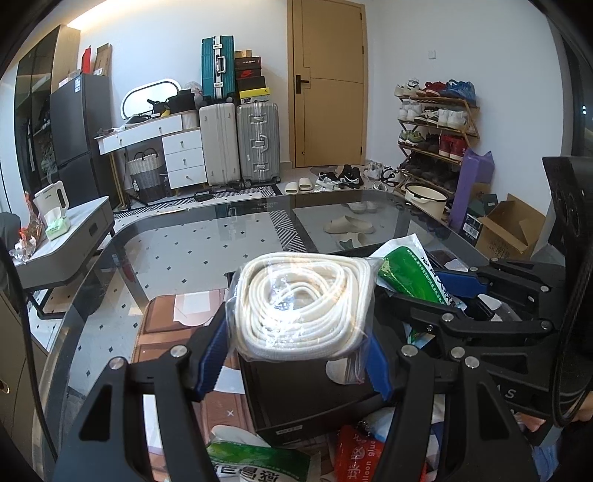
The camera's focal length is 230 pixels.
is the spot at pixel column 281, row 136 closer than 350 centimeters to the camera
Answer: yep
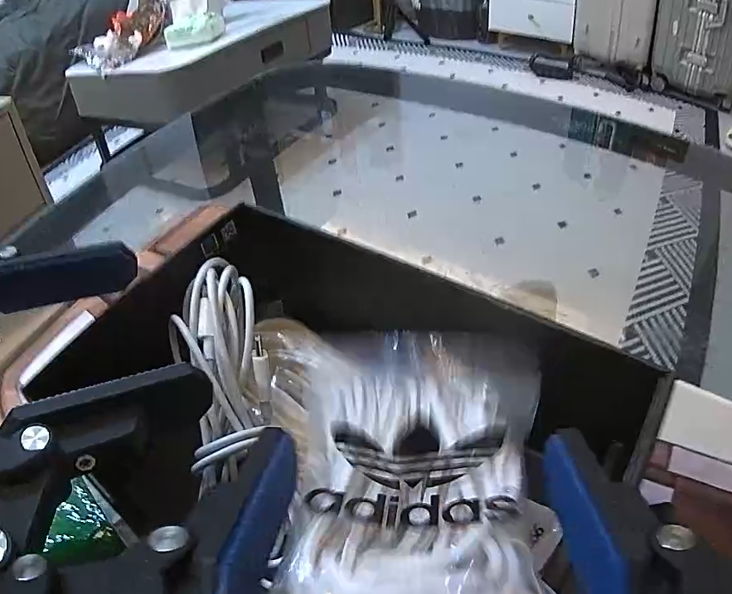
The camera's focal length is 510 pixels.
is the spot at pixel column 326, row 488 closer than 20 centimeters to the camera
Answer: yep
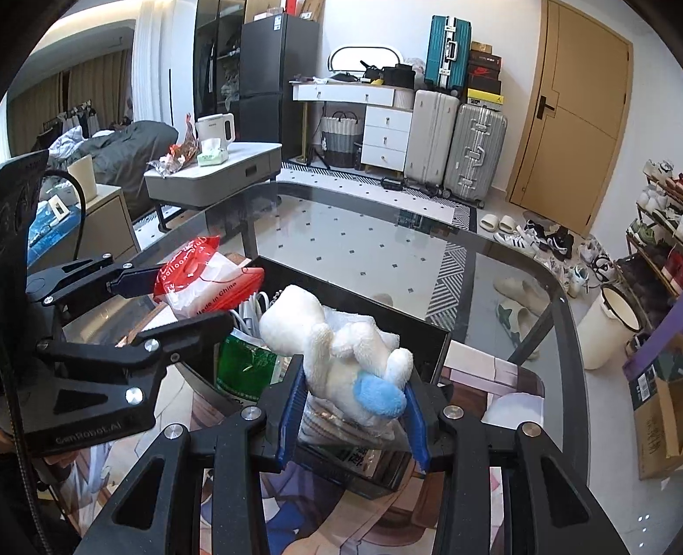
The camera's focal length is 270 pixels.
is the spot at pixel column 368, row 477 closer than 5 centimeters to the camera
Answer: nope
